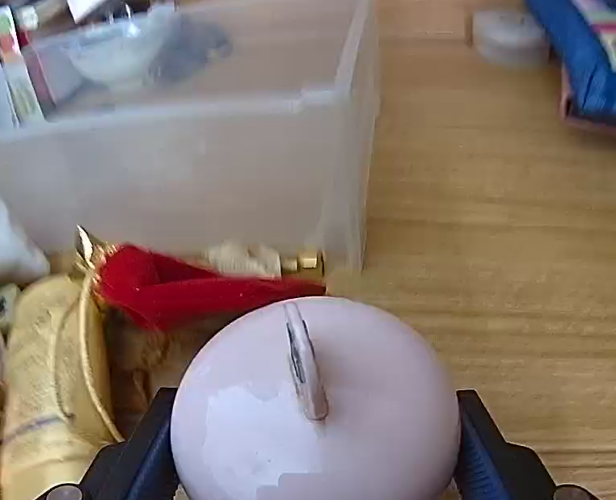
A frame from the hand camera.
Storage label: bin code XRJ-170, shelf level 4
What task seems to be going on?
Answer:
The gripper seems to be picking up or putting down a rounded object with a small handle on top.
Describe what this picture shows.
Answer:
A gripper holds a pale pink rounded object over a wooden surface, with a translucent plastic bin, a red cloth item and a yellowish item nearby.
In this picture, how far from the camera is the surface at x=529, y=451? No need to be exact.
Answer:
Roughly 9 cm.
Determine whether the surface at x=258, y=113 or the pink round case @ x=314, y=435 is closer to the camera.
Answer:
The pink round case @ x=314, y=435.
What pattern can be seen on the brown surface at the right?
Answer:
Wood grain
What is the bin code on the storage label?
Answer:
XRJ-170
